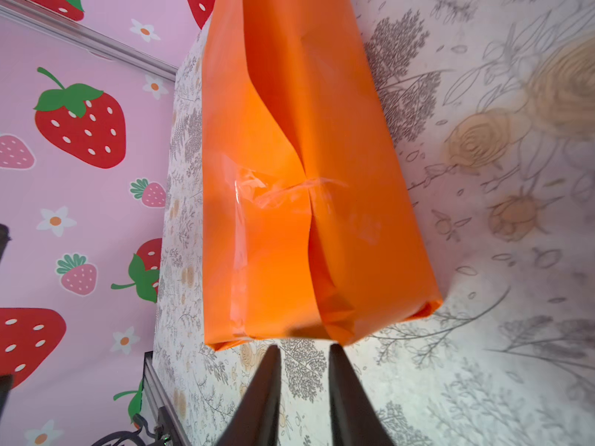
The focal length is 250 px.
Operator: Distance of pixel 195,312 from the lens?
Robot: 42.6 cm
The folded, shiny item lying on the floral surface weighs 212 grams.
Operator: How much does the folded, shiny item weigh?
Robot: It weighs 212 grams.
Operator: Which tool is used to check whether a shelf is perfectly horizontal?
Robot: A spirit level
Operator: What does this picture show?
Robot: A shiny orange folded wrapper or bag lies on a pale floral-patterned surface beside a pink strawberry print, with two dark gripper fingers at the bottom edge.
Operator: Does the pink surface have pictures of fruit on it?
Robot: Yes, it has strawberries.
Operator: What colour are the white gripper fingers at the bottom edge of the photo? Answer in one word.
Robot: Black
